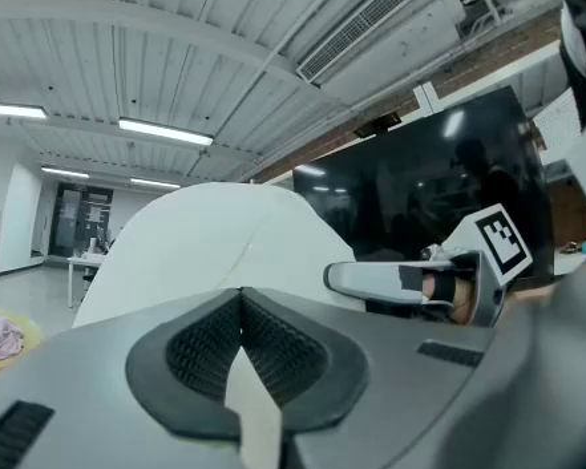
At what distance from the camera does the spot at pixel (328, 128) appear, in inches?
Depth: 89.7 inches.
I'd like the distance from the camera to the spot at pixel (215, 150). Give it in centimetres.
About 306.1 centimetres from the camera.
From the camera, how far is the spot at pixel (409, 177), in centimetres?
The camera is 86.8 centimetres from the spot at pixel (409, 177).
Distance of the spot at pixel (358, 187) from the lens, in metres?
I'd estimate 1.028 metres.
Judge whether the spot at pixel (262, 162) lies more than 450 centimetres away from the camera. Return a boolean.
false
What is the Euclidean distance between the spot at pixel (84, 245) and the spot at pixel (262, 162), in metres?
3.573 metres or so.
